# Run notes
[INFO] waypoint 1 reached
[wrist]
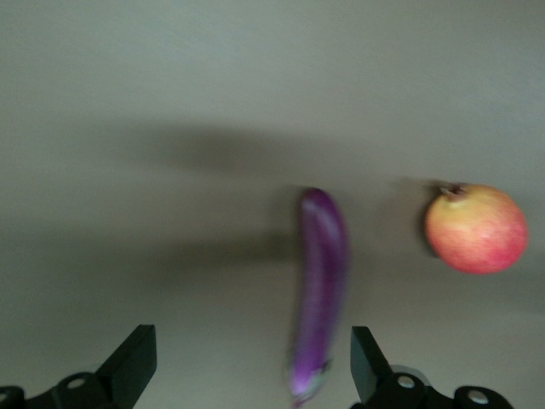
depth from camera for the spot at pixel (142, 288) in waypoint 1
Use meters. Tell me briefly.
The depth is 0.297 m.
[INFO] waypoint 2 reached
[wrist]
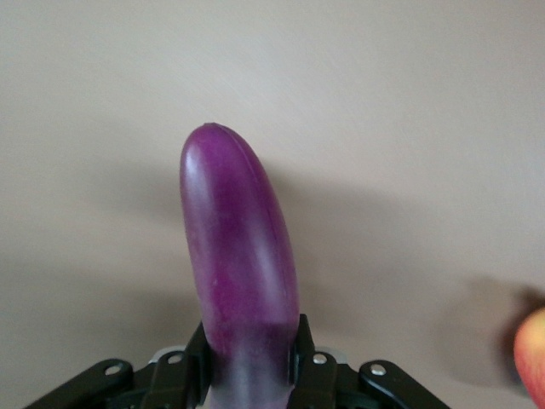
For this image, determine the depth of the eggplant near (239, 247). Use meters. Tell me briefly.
Maybe 0.106 m.
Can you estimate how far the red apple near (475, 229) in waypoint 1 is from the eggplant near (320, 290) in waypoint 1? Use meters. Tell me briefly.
About 0.140 m apart.
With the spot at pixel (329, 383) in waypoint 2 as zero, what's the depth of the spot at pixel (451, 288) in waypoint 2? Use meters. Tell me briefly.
Approximately 0.120 m.
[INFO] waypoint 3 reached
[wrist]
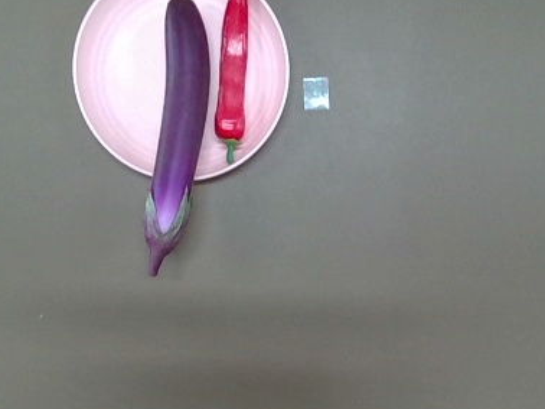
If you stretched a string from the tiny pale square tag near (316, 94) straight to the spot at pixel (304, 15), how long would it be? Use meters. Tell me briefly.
My estimate is 0.075 m.
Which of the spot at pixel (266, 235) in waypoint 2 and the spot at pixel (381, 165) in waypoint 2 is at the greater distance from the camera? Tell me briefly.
The spot at pixel (381, 165) in waypoint 2 is farther.
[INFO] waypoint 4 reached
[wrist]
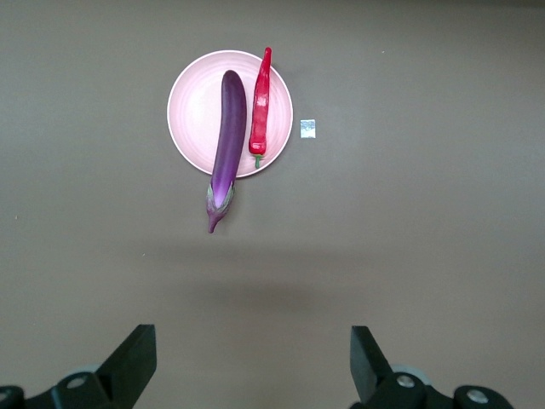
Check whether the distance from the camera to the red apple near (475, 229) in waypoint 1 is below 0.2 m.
No
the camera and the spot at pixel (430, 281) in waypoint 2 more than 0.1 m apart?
Yes
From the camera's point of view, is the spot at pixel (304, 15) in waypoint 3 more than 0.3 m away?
Yes
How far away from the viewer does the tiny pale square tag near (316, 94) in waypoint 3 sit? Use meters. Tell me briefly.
The camera is 0.551 m from the tiny pale square tag near (316, 94) in waypoint 3.
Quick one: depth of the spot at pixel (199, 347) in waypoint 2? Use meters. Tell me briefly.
It's 0.128 m away.
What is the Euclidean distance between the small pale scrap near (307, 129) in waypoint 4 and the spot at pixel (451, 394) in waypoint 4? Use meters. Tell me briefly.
About 0.535 m apart.
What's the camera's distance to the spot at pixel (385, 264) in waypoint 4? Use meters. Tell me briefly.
Roughly 0.565 m.
